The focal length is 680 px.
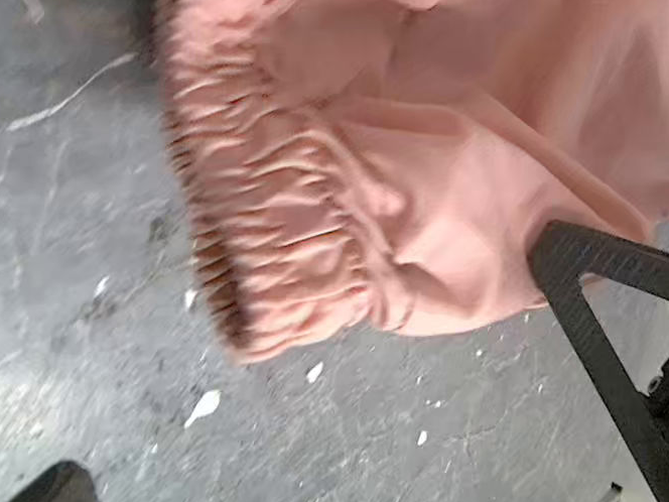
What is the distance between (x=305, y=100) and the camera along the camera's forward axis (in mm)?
170

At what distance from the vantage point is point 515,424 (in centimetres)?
47.0

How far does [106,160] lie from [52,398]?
59 millimetres

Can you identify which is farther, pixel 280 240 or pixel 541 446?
pixel 541 446

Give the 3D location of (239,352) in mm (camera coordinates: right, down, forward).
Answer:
(-21, 21, 174)

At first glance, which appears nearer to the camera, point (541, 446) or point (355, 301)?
point (355, 301)

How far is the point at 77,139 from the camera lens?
0.17m

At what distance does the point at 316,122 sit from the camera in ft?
0.54

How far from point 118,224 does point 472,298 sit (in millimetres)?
97

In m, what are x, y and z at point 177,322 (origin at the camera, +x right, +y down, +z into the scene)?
(-0.044, 0.017, 0.215)

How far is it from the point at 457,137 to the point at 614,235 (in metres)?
0.06

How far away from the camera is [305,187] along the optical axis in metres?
0.17

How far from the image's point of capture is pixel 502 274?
0.19 metres

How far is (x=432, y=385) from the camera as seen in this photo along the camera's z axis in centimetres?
35.7

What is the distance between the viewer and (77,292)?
0.615 feet

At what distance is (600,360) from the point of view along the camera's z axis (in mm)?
185

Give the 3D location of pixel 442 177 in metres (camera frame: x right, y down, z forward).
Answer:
(0.029, -0.019, 0.174)

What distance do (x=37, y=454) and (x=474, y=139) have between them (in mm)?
135

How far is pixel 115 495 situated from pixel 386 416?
140mm

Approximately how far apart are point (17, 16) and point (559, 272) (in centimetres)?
14.7
